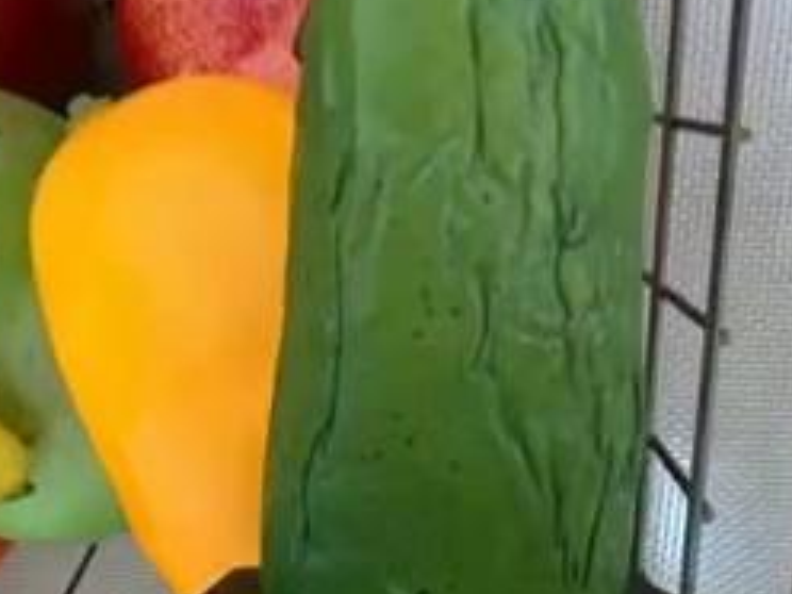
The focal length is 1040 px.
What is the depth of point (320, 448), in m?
0.08
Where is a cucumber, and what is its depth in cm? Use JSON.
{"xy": [455, 439], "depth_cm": 8.2}
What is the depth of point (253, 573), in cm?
10.2
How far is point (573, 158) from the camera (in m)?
0.08
